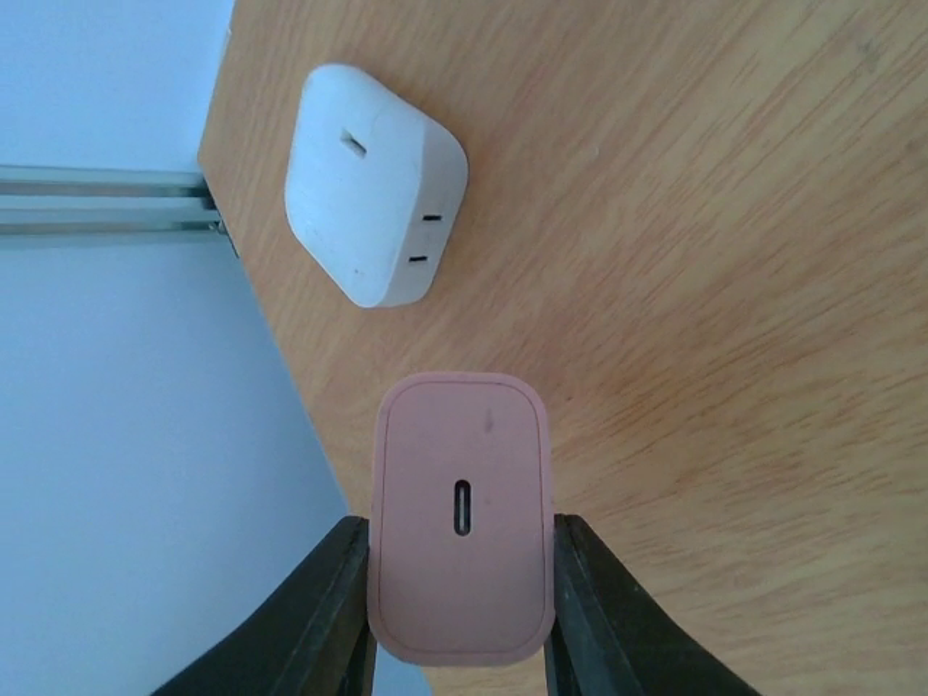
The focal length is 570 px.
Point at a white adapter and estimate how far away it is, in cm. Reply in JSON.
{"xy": [379, 173], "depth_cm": 15.2}
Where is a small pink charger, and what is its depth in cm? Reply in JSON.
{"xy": [461, 515], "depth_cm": 8.6}
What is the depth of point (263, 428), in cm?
29.8
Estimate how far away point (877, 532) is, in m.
0.094
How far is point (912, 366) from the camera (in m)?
0.087
